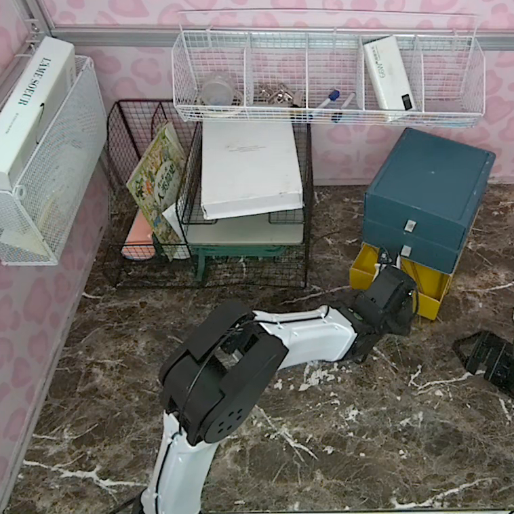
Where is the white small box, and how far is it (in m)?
(393, 88), 0.939 m
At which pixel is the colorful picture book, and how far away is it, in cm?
(158, 186), 101.0 cm
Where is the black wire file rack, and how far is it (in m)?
(201, 203), 0.864 m
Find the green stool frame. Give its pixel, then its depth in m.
(201, 252), 0.977 m
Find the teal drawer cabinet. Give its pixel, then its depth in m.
(432, 187), 0.915 m
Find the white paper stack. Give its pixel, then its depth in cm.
(255, 169), 91.1 cm
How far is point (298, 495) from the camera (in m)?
0.801
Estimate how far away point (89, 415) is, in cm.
88.6
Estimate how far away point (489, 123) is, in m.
1.149
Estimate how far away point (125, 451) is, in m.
0.843
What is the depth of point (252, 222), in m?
0.887
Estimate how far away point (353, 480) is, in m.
0.812
